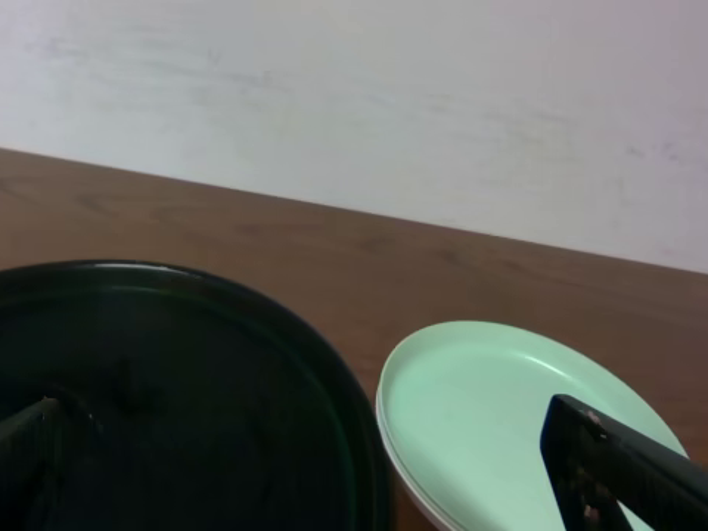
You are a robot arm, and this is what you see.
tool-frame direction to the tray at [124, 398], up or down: down
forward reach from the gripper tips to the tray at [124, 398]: 17 cm
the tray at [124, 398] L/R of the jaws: left
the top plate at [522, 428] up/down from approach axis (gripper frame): down by 16 cm
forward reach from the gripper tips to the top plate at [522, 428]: 17 cm
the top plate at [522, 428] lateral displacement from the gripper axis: right by 15 cm
